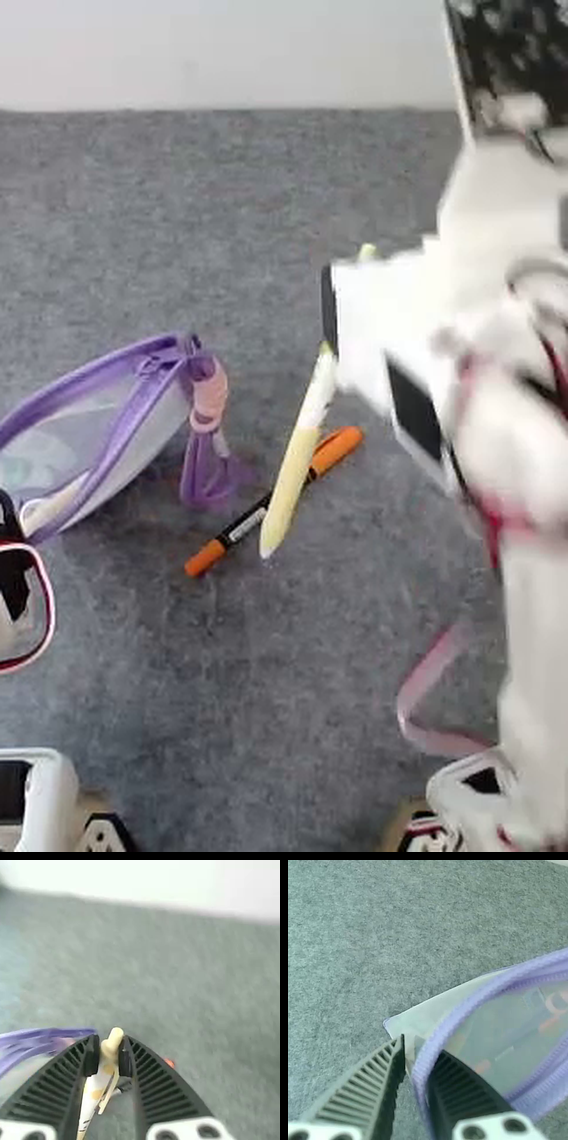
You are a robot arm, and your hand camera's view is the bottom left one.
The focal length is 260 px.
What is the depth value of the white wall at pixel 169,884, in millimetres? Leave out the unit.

459

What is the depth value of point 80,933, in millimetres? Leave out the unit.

494

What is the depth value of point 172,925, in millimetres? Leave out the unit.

478

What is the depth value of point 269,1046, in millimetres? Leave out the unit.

371

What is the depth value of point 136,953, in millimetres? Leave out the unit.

460

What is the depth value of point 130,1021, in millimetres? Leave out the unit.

405

